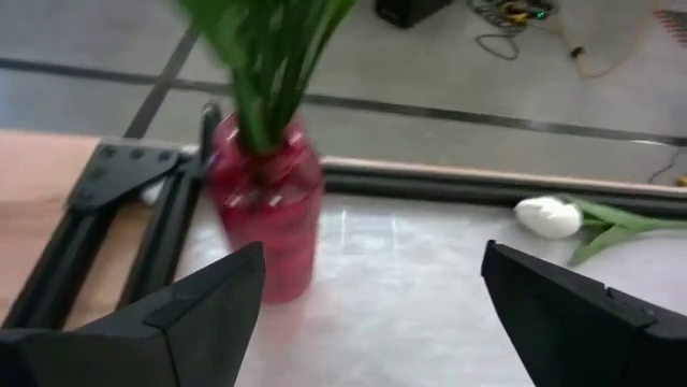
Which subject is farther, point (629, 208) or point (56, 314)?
point (629, 208)

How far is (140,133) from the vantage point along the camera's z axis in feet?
4.50

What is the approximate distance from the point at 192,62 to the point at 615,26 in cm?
279.9

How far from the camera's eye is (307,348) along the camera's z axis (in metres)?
0.21

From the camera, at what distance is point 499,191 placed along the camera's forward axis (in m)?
0.29

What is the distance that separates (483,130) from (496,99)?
0.28 metres

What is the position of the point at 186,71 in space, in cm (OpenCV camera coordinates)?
(-74.9, -58.5, 161.5)

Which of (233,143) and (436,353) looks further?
(436,353)

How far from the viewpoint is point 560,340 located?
74 mm

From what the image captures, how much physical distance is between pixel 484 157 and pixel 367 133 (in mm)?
537

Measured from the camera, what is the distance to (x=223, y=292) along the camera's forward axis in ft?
0.25

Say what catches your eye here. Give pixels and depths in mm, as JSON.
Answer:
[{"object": "red vase", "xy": [266, 215], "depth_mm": 143}]

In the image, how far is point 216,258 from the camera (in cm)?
23.7

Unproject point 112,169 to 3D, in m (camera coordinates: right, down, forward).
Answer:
(-0.166, -0.020, 0.245)

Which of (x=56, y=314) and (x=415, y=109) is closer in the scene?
(x=56, y=314)

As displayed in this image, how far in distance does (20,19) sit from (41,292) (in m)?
2.27

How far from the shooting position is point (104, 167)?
0.24 m

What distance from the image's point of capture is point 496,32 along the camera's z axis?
221.4 cm
